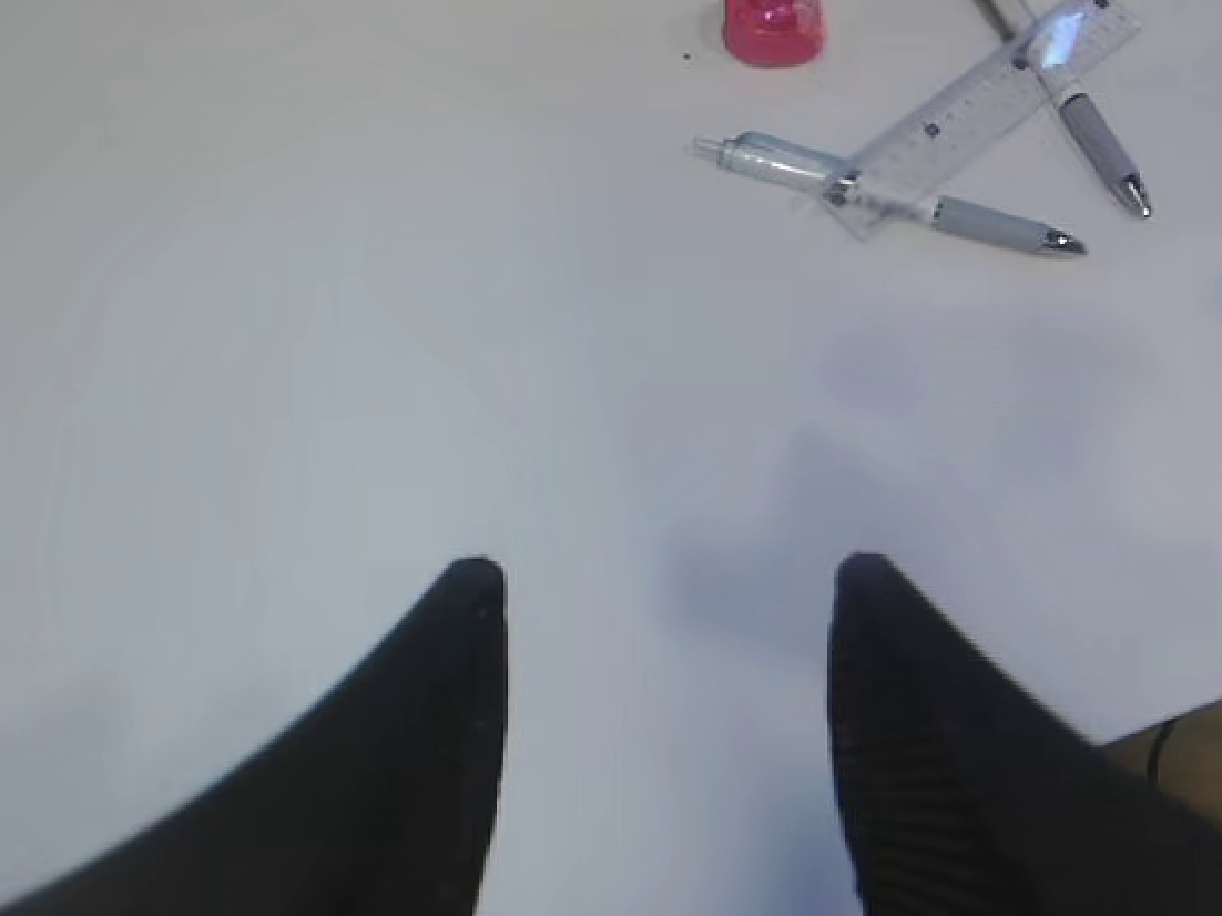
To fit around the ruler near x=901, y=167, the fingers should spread 1.1 in.
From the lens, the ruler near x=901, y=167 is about 16.3 in away.
